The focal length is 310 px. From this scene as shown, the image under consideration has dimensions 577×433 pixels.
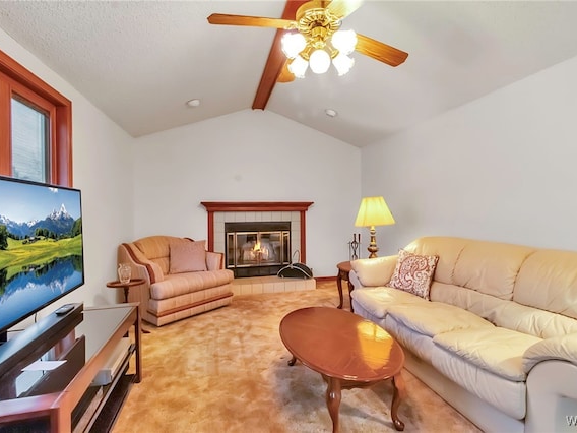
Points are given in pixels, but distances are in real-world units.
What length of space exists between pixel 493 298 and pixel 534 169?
1091 mm

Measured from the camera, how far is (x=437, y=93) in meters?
3.05

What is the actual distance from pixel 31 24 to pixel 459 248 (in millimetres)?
3525

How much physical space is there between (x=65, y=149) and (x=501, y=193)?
3764 mm

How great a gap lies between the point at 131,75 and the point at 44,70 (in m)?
0.63

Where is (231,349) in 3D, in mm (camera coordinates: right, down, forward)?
(-501, 1169, 2748)

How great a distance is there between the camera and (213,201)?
4920mm

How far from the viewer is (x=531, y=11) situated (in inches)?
74.0

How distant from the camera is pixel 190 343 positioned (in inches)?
114

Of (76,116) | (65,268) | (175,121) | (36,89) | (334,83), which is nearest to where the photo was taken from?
(65,268)

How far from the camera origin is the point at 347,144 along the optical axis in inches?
213

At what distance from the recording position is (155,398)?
2036mm

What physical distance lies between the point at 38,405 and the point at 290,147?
460 centimetres

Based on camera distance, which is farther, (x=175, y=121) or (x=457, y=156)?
(x=175, y=121)

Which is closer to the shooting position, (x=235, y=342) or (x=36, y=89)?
(x=36, y=89)

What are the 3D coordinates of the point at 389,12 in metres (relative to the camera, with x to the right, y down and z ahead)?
(0.75, -1.50, 2.25)

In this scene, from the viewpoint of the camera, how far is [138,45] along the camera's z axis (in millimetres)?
2312

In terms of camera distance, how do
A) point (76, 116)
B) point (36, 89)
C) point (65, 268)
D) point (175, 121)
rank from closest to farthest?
1. point (65, 268)
2. point (36, 89)
3. point (76, 116)
4. point (175, 121)

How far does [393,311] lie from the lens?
2.40 m

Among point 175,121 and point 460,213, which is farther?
point 175,121

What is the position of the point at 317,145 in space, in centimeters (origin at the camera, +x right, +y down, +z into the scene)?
(51, -122, 532)

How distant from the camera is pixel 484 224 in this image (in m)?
2.89

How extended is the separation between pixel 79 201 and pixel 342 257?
13.6ft
